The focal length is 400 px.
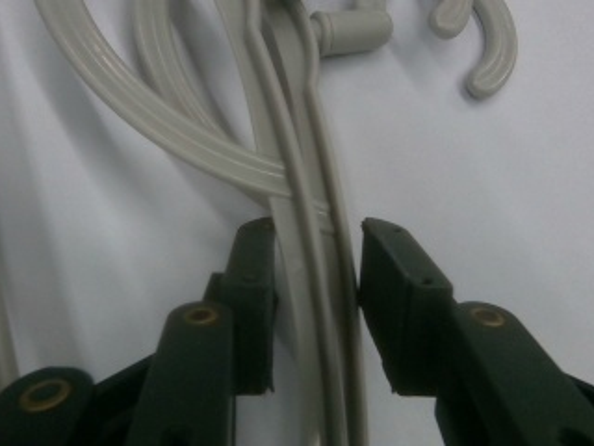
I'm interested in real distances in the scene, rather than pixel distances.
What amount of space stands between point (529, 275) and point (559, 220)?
25mm

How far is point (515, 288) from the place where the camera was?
135mm

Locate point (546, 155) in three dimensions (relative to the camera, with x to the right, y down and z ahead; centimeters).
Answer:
(9.1, -2.5, 15.0)

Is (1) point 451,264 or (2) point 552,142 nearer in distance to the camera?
(1) point 451,264

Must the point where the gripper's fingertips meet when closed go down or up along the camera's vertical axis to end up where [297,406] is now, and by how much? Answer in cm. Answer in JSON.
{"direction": "down", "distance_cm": 3.9}

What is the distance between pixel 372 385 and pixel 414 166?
70 millimetres

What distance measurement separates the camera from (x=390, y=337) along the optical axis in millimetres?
79

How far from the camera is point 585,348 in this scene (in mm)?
136

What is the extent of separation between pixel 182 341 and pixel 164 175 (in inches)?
2.64

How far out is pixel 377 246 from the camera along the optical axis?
8.6 cm

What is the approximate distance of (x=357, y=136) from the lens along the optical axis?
0.133 metres

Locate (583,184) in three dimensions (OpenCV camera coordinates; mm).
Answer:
(105, -14, 151)

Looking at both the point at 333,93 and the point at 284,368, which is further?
the point at 333,93

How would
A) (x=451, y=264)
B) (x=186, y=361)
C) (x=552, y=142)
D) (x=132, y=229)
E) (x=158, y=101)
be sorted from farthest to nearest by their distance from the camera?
(x=552, y=142) → (x=451, y=264) → (x=132, y=229) → (x=158, y=101) → (x=186, y=361)

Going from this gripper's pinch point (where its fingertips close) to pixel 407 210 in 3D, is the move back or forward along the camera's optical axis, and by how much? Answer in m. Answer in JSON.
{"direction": "forward", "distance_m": 0.019}

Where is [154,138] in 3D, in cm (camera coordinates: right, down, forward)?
(-2.9, -1.7, 8.1)

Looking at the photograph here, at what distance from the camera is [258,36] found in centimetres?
9.5

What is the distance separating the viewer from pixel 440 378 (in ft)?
0.237

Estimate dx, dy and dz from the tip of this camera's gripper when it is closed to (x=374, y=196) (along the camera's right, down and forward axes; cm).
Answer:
(2.0, -1.5, 1.7)

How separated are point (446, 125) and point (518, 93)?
0.035 metres

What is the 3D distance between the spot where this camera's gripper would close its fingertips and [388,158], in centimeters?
4.3

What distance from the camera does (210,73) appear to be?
0.125m

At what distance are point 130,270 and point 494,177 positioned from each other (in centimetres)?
12.2

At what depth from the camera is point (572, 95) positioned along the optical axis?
15.8cm

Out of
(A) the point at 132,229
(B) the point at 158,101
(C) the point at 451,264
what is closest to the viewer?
(B) the point at 158,101

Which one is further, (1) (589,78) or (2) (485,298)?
(1) (589,78)

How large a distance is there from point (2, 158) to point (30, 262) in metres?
0.030
